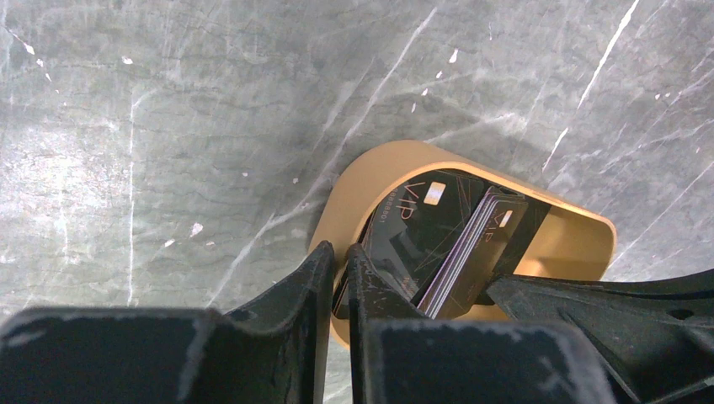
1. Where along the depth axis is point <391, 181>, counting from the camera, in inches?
Approximately 5.5 in
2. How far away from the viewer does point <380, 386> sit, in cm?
Approximately 3.1 cm
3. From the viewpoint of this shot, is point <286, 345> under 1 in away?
No
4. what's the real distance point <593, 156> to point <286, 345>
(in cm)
Approximately 26.5 cm
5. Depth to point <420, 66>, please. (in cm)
Approximately 17.0 cm
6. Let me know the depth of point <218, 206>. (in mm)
Approximately 162 mm
